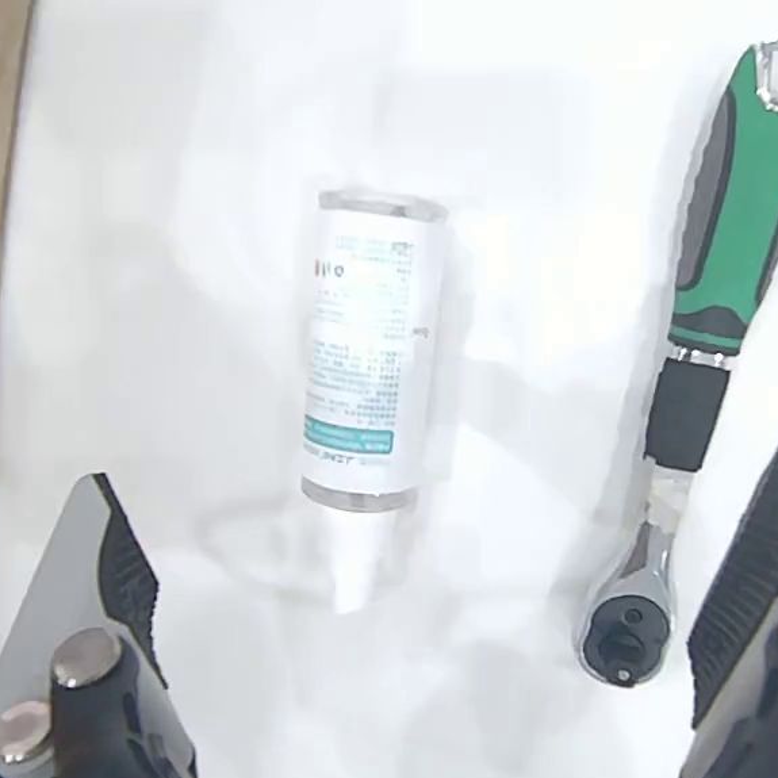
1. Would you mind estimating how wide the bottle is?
about 1.5 inches
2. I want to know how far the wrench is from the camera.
about 7.4 inches
